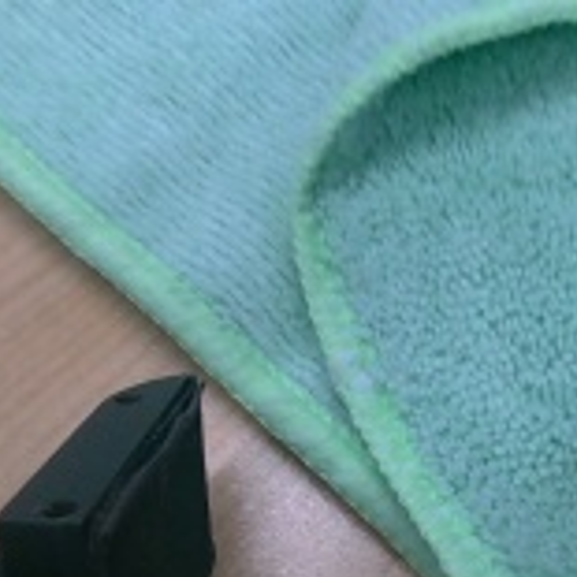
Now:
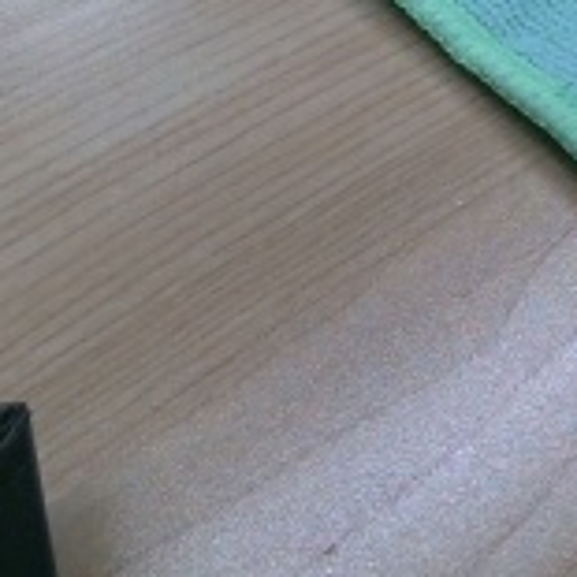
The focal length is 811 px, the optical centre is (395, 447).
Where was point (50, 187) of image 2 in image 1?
out of view
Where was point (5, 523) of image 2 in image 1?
on the gripper
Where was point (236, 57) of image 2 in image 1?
out of view
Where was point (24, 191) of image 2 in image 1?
out of view
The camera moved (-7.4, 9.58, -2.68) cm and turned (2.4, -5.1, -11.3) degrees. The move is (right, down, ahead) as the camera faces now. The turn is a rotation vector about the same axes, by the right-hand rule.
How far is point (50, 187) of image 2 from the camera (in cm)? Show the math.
Match in image 1: out of view, so can't triangulate
Depth by eye ~ 11.9 cm
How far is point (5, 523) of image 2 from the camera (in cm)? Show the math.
Match in image 1: it moves with the camera, so can't triangulate
Depth by eye ~ 7.5 cm
